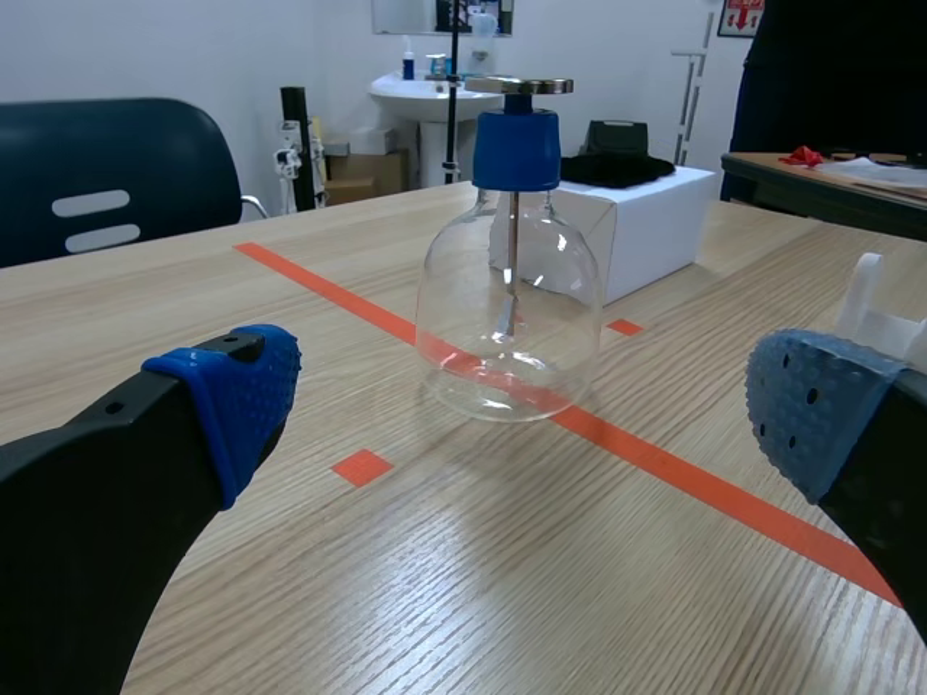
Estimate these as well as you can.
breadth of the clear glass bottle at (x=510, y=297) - 8.8 centimeters
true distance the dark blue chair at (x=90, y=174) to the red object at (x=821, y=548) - 99.5 centimeters
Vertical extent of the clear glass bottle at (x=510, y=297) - 10.3 centimeters
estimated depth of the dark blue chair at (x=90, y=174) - 83.7 centimeters
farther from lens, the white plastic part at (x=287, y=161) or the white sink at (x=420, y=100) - the white sink
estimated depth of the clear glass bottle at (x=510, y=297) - 25.2 centimeters
